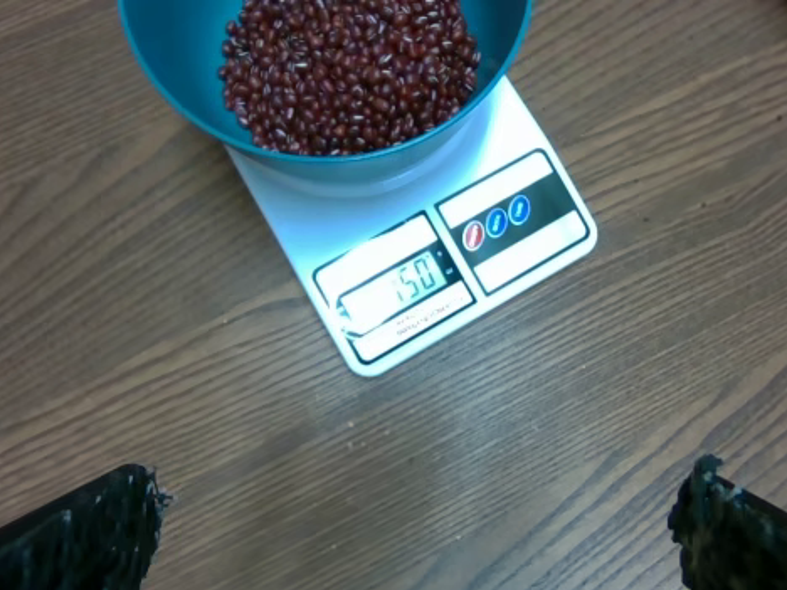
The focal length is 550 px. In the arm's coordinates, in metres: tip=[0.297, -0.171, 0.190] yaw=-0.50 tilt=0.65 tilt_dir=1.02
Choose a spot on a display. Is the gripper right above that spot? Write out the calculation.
Display: pixel (402, 286)
Spot straight below the gripper: (407, 440)
Error right in the image ≈ -0.004 m
Error up in the image ≈ 0.079 m
Image right, in the arm's axes = (cos(yaw), sin(yaw)) = (cos(-0.50), sin(-0.50)) = (0.878, -0.479)
Image up, in the arm's axes = (-sin(yaw), cos(yaw)) = (0.479, 0.878)
Move = error right × image right + error up × image up = -0.004 × (0.878, -0.479) + 0.079 × (0.479, 0.878) = (0.034, 0.071) m
Goal = tip + move = (0.297, -0.171) + (0.034, 0.071) = (0.331, -0.100) m
Distance to move = √(0.034² + 0.071²) = 0.079 m
Lined up (within 0.02 m)? 0.079 ≥ 0.02, so no
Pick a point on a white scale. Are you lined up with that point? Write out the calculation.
White scale: pixel (414, 249)
Spot straight below the gripper: (407, 440)
Error right in the image ≈ 0.002 m
Error up in the image ≈ 0.099 m
Image right, in the arm's axes = (cos(yaw), sin(yaw)) = (cos(-0.50), sin(-0.50)) = (0.878, -0.479)
Image up, in the arm's axes = (-sin(yaw), cos(yaw)) = (0.479, 0.878)
Move = error right × image right + error up × image up = 0.002 × (0.878, -0.479) + 0.099 × (0.479, 0.878) = (0.049, 0.086) m
Goal = tip + move = (0.297, -0.171) + (0.049, 0.086) = (0.346, -0.085) m
Distance to move = √(0.049² + 0.086²) = 0.099 m
Lined up (within 0.02 m)? 0.099 ≥ 0.02, so no
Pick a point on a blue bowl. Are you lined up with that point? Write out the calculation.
Blue bowl: pixel (175, 27)
Spot straight below the gripper: (407, 440)
Error right in the image ≈ -0.110 m
Error up in the image ≈ 0.184 m
Image right, in the arm's axes = (cos(yaw), sin(yaw)) = (cos(-0.50), sin(-0.50)) = (0.878, -0.479)
Image up, in the arm's axes = (-sin(yaw), cos(yaw)) = (0.479, 0.878)
Move = error right × image right + error up × image up = -0.110 × (0.878, -0.479) + 0.184 × (0.479, 0.878) = (-0.008, 0.214) m
Goal = tip + move = (0.297, -0.171) + (-0.008, 0.214) = (0.289, 0.043) m
Distance to move = √((-0.008)² + 0.214²) = 0.214 m
Lined up (within 0.02 m)? 0.214 ≥ 0.02, so no
